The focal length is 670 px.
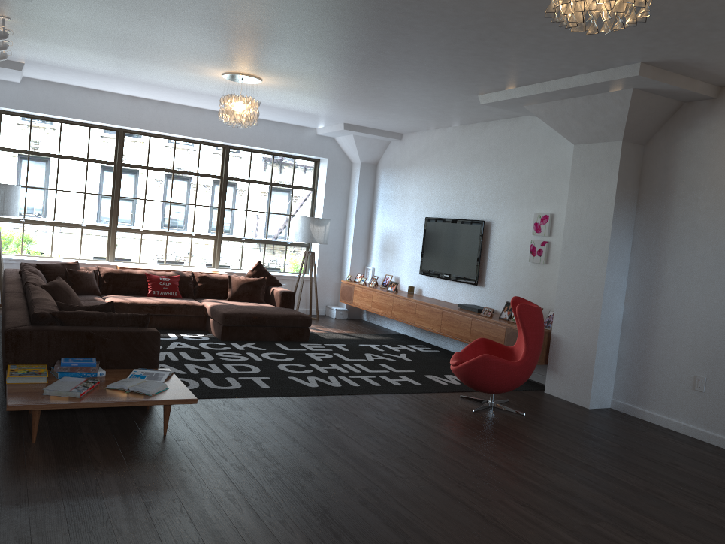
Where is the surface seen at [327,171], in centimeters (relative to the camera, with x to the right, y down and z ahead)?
(-57, -163, 1080)

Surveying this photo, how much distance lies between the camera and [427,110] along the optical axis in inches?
319

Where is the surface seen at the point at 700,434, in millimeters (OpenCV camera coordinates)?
(2859, 1375, 5633)

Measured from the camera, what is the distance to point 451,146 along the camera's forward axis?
9064mm

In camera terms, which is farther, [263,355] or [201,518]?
[263,355]

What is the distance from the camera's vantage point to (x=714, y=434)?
18.1 ft

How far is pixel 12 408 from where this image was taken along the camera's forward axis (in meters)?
3.84

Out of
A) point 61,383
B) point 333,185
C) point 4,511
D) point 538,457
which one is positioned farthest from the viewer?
point 333,185

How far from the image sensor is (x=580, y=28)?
9.69ft

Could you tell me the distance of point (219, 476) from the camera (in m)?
3.79

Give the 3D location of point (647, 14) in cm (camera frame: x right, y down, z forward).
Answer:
(121, -109, 281)

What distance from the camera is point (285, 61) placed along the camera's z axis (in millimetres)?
6358

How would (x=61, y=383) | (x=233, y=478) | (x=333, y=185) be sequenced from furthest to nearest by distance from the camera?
(x=333, y=185)
(x=61, y=383)
(x=233, y=478)

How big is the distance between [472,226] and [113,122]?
511 cm

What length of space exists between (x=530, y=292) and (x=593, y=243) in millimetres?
1291

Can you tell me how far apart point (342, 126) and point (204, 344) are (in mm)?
4015

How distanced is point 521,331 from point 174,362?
3334 millimetres

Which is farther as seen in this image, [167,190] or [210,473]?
[167,190]

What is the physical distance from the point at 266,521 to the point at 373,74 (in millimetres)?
4543

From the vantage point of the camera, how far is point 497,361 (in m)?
5.66

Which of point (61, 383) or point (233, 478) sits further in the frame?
point (61, 383)

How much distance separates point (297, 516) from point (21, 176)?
755 cm

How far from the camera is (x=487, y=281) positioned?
824 centimetres
